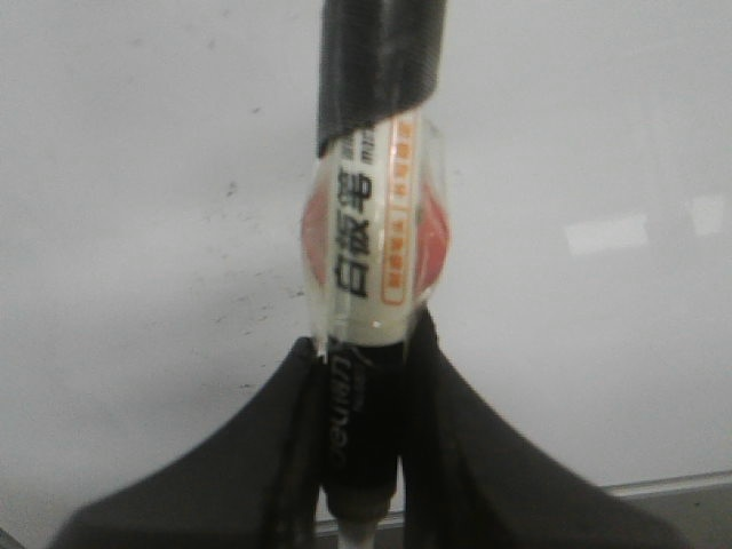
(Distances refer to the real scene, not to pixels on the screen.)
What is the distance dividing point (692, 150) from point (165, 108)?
0.221 metres

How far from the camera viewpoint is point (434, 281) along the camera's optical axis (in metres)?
0.116

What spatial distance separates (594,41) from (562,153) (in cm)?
4.6

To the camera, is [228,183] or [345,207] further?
[228,183]

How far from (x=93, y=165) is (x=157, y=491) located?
213 millimetres

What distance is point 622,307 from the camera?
291 millimetres

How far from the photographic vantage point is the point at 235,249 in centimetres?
27.1

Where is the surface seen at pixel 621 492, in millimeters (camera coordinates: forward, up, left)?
(383, -165, -173)

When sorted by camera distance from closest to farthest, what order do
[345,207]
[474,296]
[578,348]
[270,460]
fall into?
[270,460]
[345,207]
[474,296]
[578,348]

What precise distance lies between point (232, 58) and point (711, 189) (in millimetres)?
213

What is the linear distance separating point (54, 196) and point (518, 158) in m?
0.207

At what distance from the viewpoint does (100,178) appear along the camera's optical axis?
0.249 meters

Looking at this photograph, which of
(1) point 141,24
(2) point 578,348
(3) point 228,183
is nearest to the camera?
(1) point 141,24

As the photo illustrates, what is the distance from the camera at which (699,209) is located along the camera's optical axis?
10.13 inches

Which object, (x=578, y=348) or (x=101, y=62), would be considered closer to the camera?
(x=101, y=62)

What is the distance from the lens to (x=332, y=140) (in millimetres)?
94

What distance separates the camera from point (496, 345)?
30.7cm

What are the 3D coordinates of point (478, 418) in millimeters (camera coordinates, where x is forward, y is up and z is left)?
(87, -26, -17)

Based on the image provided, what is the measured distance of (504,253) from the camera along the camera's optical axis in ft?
0.892

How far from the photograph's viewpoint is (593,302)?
0.289 metres

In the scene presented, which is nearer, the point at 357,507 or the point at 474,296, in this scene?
the point at 357,507

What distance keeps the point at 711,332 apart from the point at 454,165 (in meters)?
0.174

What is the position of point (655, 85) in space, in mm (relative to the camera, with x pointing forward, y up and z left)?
(224, 65, -114)
